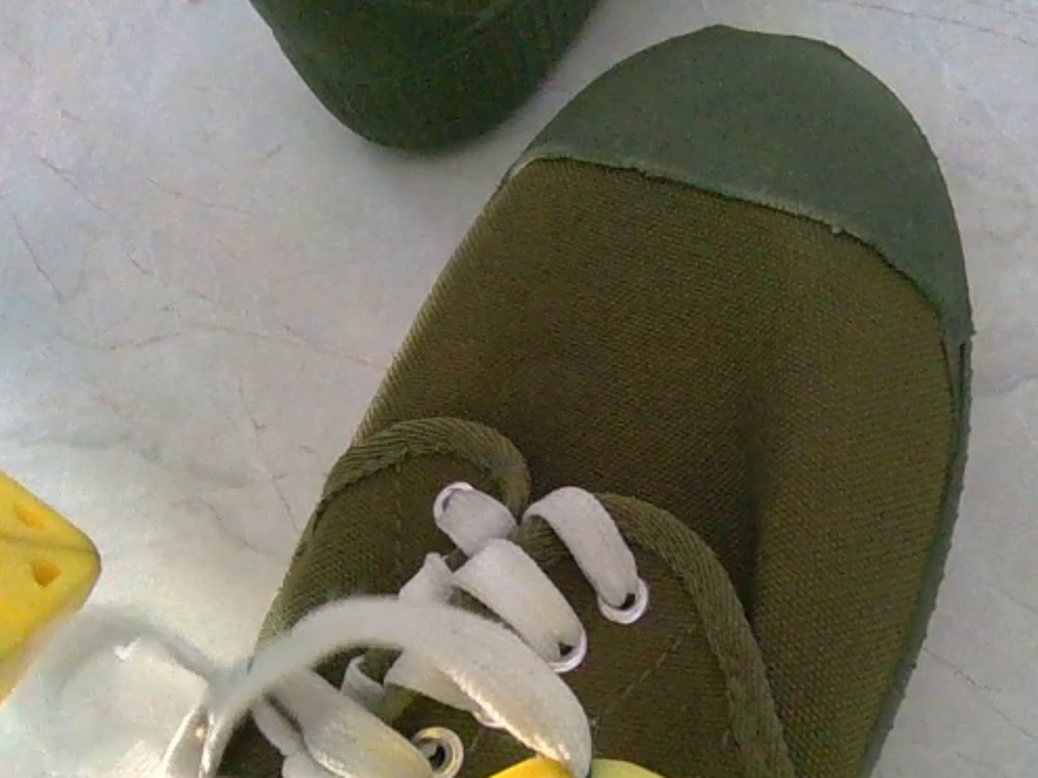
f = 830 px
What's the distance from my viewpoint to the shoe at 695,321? Depth: 13.6 centimetres.
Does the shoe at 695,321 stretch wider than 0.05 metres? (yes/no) yes
